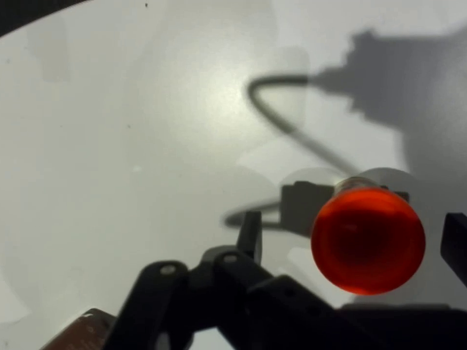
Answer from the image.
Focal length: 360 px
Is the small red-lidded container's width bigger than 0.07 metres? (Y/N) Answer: N
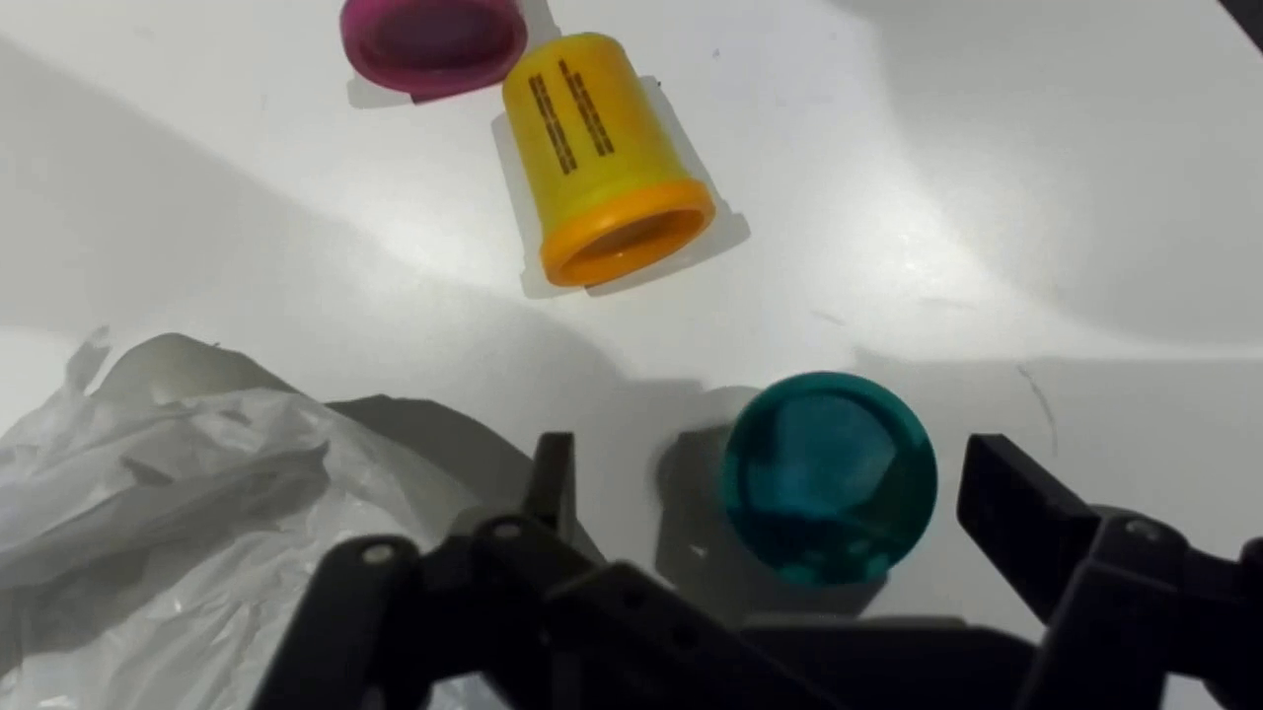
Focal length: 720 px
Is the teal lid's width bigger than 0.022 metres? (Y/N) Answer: Y
